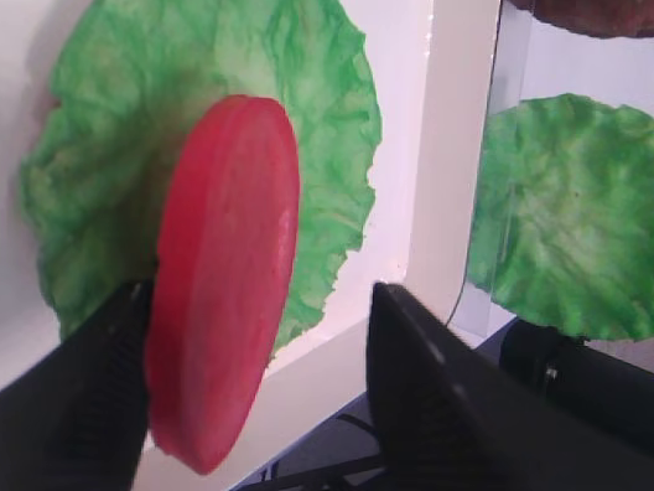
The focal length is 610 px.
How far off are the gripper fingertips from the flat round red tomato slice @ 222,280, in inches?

It measures 0.4 inches.

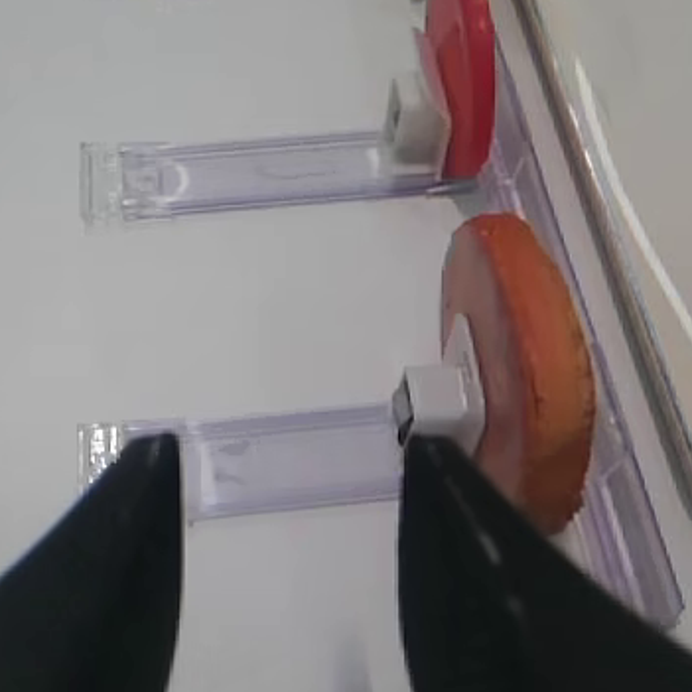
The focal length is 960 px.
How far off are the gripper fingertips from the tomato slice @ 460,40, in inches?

It measures 9.9 inches.

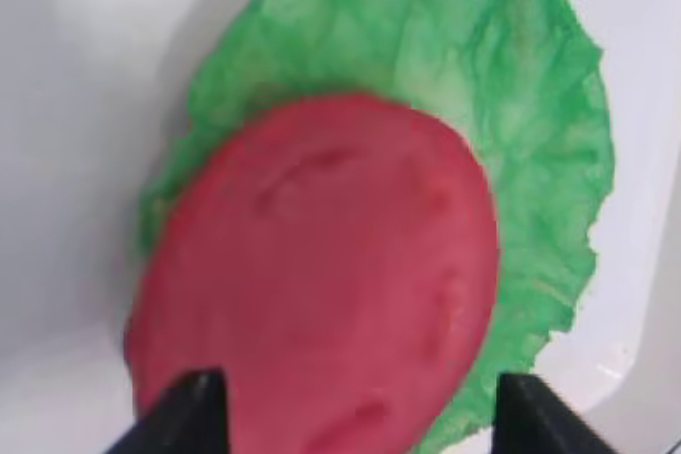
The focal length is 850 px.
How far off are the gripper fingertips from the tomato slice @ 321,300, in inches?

It measures 1.1 inches.

